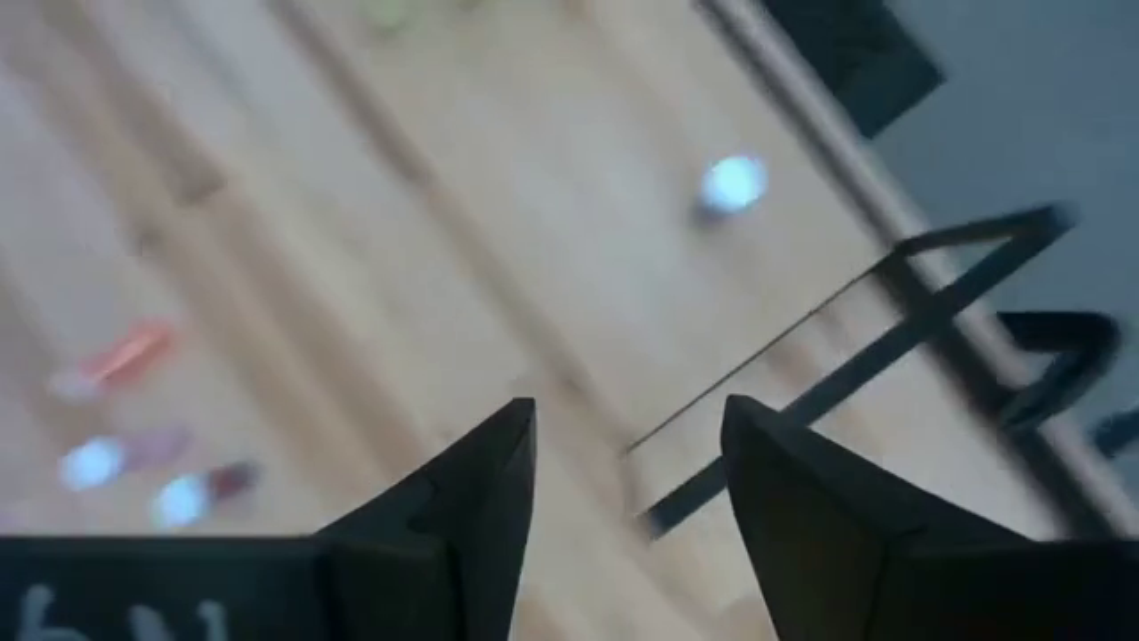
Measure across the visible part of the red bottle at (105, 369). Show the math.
True size ≈ 9.1 cm
Edges: (61, 396), (171, 331)
Size in pixels = √((171 - 61)² + (396 - 331)²) = 128 px
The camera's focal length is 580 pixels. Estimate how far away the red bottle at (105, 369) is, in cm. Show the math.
Depth = focal length × true size / size in pixels = 580 × 9.1 / 128 = 41.2 cm
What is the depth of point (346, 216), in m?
0.40
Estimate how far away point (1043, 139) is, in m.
1.18
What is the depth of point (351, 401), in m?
0.40
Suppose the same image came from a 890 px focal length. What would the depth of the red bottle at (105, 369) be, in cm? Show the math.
Depth = focal length × true size / size in pixels = 890 × 9.1 / 128 = 63.3 cm
